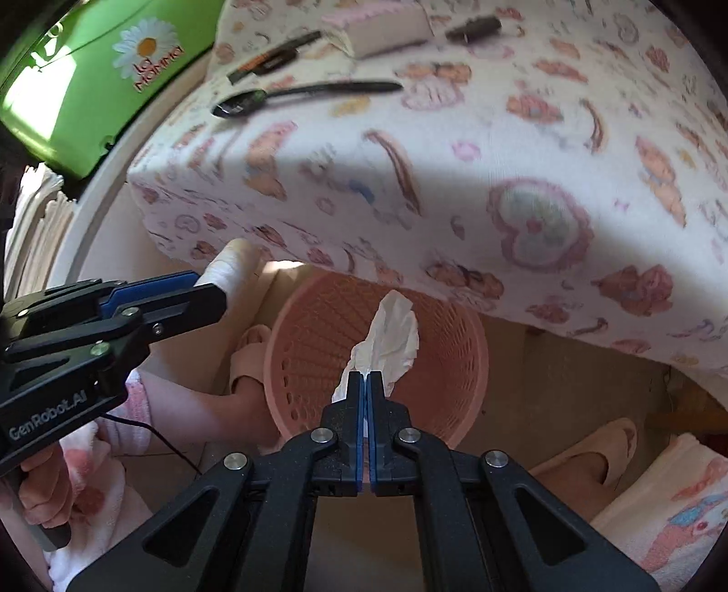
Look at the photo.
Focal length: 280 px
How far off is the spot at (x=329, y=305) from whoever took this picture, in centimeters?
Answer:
About 36.1 centimeters
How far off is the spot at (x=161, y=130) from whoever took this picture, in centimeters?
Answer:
About 18.8 centimeters
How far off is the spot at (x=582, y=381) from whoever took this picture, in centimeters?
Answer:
About 36.6 centimeters
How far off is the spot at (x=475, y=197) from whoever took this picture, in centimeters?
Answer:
About 7.2 centimeters
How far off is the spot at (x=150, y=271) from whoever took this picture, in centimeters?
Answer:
About 31.5 centimeters
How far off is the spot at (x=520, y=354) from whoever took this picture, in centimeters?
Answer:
About 41.4 centimeters
